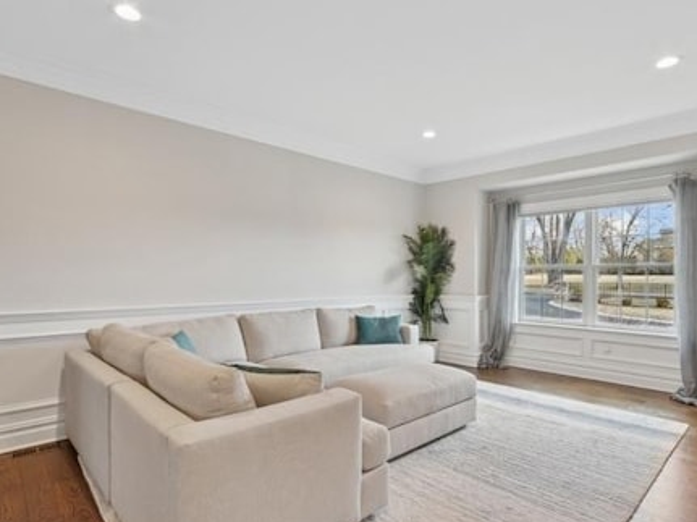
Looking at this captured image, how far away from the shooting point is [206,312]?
3.93 m

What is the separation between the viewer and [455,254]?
5.71 m

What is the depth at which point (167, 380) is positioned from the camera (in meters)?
1.79

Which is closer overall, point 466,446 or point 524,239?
point 466,446

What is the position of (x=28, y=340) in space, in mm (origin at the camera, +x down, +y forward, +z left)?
(565, 3056, 2226)

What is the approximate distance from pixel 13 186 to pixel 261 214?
6.28ft

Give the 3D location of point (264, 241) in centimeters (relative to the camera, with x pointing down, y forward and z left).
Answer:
(-19, 436, 84)

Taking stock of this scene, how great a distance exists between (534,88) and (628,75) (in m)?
0.66

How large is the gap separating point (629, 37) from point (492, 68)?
33.8 inches

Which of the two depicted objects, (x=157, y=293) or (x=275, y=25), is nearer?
(x=275, y=25)

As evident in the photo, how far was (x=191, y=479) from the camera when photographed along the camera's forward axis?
1.38 m

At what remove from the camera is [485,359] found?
538 centimetres

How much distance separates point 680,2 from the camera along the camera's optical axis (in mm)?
2219

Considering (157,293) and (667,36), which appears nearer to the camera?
(667,36)

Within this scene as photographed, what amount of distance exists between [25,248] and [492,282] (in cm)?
489

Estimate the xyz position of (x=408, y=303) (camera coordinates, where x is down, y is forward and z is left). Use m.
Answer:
(0.61, 5.87, -0.88)

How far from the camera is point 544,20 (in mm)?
2448

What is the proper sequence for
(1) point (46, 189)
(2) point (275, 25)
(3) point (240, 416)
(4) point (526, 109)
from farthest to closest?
(4) point (526, 109), (1) point (46, 189), (2) point (275, 25), (3) point (240, 416)

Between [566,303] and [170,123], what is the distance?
4825mm

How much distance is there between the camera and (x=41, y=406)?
3.07 m

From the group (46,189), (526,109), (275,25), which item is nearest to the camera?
(275,25)

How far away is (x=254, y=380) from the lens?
1.90 meters

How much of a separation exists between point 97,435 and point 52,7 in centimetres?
241
